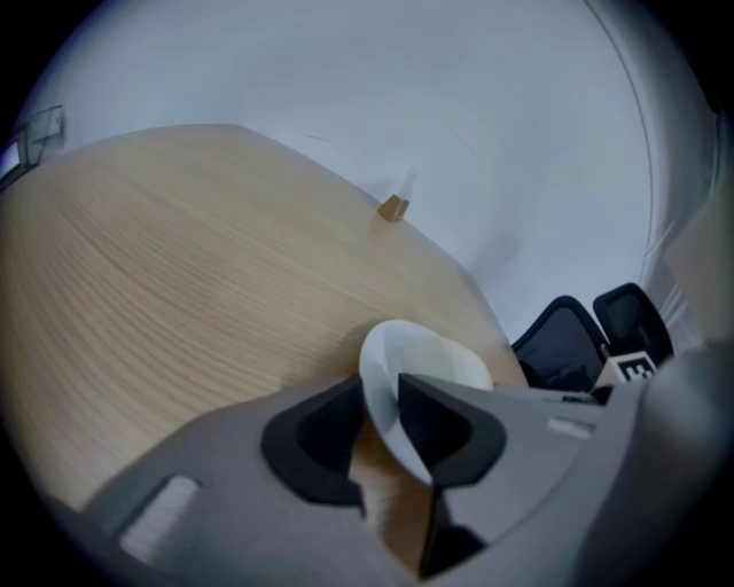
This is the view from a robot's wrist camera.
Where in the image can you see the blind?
This photo doesn't show any blind.
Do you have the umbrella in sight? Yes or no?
no
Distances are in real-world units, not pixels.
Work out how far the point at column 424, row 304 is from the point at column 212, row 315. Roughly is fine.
0.24 m
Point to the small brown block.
column 392, row 209
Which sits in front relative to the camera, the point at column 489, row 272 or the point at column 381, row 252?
the point at column 381, row 252
